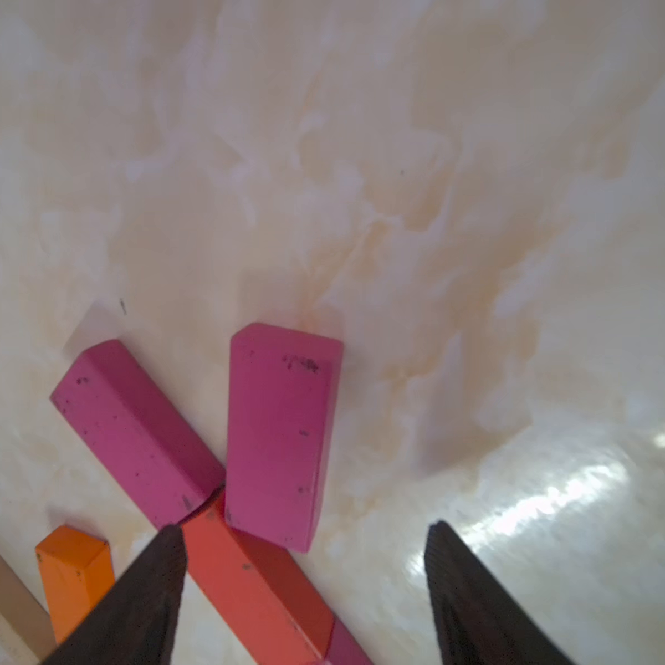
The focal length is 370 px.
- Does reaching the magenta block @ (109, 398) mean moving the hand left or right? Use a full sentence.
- To line up with the magenta block @ (109, 398), the gripper must shift left.
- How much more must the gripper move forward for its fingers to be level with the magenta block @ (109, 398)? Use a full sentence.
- In the gripper's forward direction, the gap from the tips to the magenta block @ (109, 398) measures 3.8 cm.
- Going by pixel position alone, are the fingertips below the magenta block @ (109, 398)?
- Yes.
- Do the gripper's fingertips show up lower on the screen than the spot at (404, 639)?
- No.
